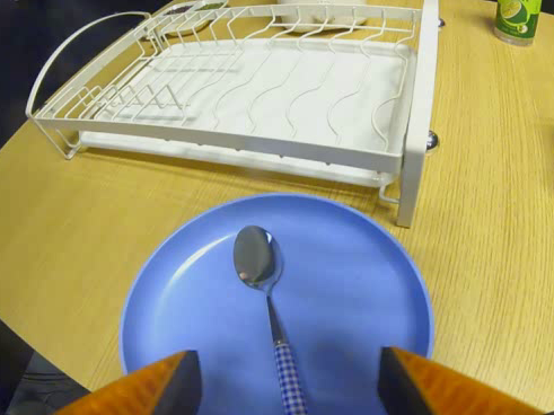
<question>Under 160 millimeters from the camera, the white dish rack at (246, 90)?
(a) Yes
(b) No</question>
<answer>(b) No</answer>
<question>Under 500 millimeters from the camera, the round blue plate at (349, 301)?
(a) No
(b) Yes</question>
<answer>(b) Yes</answer>
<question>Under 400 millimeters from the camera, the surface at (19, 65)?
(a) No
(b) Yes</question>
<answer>(a) No</answer>
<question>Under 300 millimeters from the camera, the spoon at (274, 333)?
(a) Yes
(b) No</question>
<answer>(a) Yes</answer>
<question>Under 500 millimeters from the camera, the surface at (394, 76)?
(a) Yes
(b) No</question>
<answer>(a) Yes</answer>
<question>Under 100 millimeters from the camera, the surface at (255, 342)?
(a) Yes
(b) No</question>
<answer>(b) No</answer>
